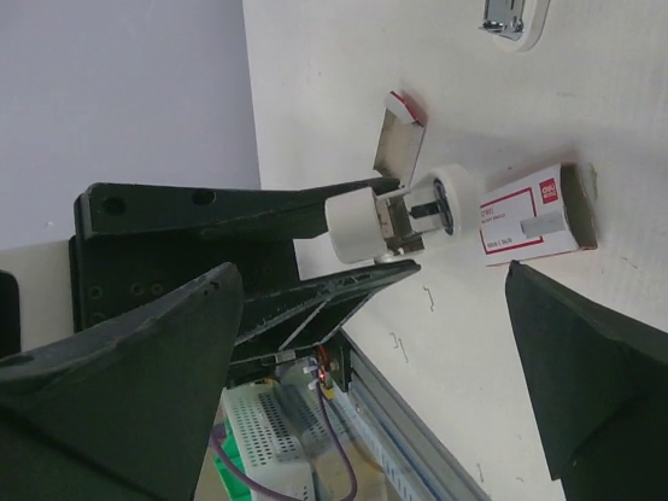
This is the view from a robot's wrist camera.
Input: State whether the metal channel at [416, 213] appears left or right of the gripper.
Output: right
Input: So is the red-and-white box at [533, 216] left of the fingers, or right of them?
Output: right
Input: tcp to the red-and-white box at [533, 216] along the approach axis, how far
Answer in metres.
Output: 0.057 metres
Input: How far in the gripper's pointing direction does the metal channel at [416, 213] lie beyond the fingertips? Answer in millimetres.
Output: 22 millimetres
